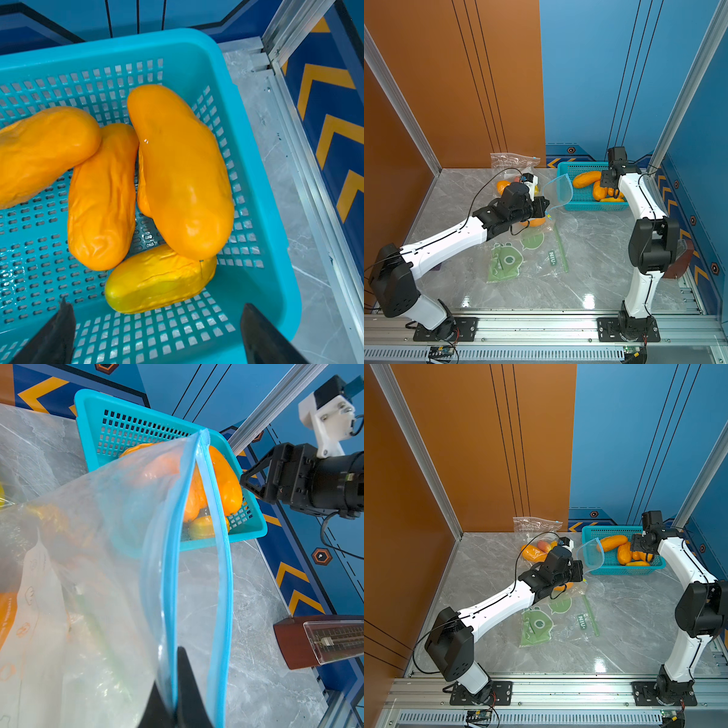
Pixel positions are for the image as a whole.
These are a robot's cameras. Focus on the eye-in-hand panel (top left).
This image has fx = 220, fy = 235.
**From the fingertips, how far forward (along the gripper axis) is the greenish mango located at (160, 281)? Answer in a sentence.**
Counting only the direction the gripper points, the greenish mango located at (160, 281) is ahead of the jaw tips by 8.7 cm.

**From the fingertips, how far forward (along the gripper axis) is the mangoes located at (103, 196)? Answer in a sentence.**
Counting only the direction the gripper points, the mangoes located at (103, 196) is ahead of the jaw tips by 12.3 cm.

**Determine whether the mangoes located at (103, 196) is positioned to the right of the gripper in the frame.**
no

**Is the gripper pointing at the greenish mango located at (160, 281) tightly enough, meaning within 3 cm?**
no

